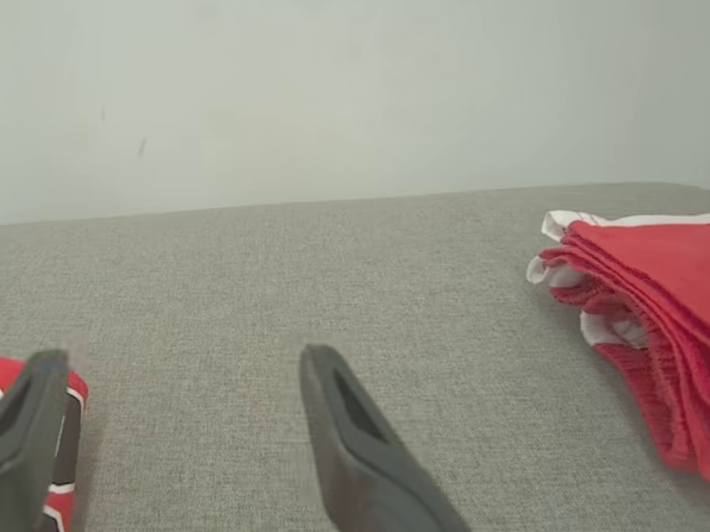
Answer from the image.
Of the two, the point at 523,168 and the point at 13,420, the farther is the point at 523,168.
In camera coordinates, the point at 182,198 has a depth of 597 millimetres.
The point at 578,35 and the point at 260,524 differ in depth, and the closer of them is the point at 260,524.
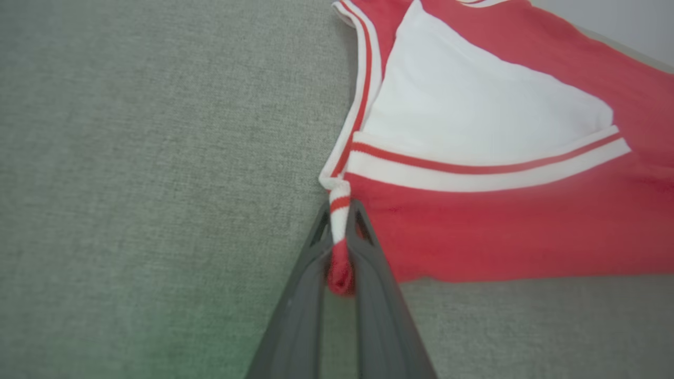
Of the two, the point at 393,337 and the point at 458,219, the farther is the point at 458,219.
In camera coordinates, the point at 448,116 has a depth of 142 millimetres.
